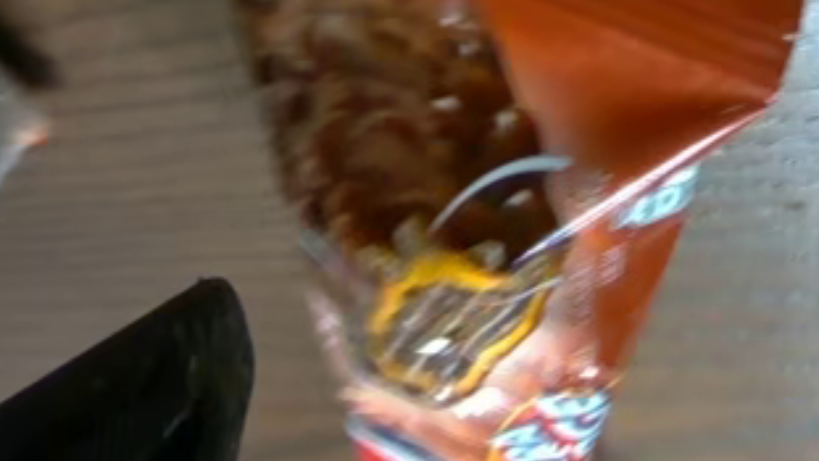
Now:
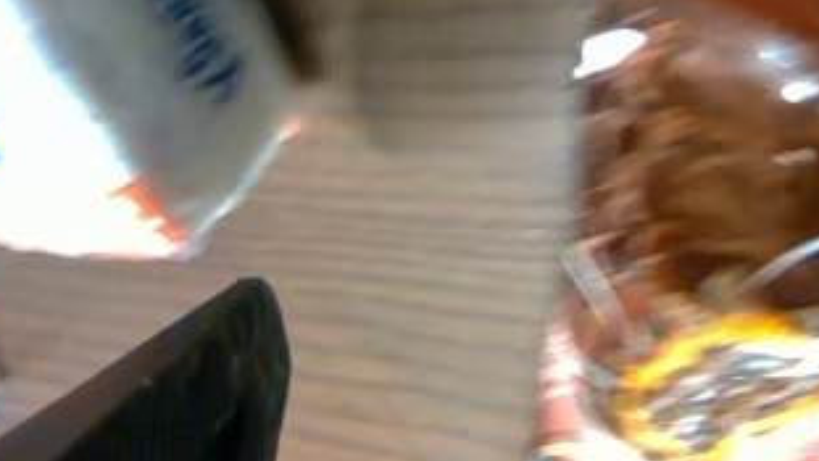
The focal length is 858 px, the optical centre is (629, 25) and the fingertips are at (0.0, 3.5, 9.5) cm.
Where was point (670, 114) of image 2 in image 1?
[329, 79]
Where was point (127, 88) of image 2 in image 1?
out of view
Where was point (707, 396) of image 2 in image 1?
[430, 333]
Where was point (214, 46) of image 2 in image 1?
out of view
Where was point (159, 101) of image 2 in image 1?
out of view
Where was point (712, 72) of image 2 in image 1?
[354, 34]
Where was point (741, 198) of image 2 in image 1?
[410, 148]
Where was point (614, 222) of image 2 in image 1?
[304, 188]
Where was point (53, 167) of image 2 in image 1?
out of view
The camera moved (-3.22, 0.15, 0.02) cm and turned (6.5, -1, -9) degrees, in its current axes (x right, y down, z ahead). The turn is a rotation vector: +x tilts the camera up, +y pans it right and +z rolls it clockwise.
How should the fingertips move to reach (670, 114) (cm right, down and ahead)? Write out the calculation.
Match in image 1: (329, 79)
Lens distortion: small
Corrected for the turn = (329, 79) rotated by (-6.5, 1, 9) degrees = (330, 130)
Parallax in x = 330 − 670 = -340 px
Pixels from centre = 330 − 629 = -299 px
Depth = (focal length × move right − pixels from centre × move ahead) ÷ parallax = (858 × (-3.22) − (-299) × 0.02) ÷ (-340) = (-2762.76 − (-5.98)) ÷ (-340) = -2756.78 ÷ (-340) = 8.1 cm
Right of the camera = (x − centre x) × depth ÷ focal length = (670 − 629) × 8.1 ÷ 858 = 0.4 cm
Down from the camera = (y − centre y) × depth ÷ focal length = (114 − 25) × 8.1 ÷ 858 = 0.8 cm
From the fingertips = (right, down, depth) − fingertips = (0.4, 0.8, 8.1) − (0.0, 3.5, 9.5) = (0.4, -2.7, -1.4) cm
Between the fingers? no
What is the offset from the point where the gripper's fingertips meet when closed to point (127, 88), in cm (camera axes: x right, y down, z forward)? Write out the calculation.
Match in image 1: out of view, so can't triangulate
Depth by eye ≈ 7.9 cm
Right of the camera = (x − centre x) × depth ÷ focal length = (127 − 629) × 7.9 ÷ 858 = -4.6 cm
Down from the camera = (y − centre y) × depth ÷ focal length = (88 − 25) × 7.9 ÷ 858 = 0.6 cm
From the fingertips = (right, down, depth) − fingertips = (-4.6, 0.6, 7.9) − (0.0, 3.5, 9.5) = (-4.6, -2.9, -1.6) cm
Between the fingers? no
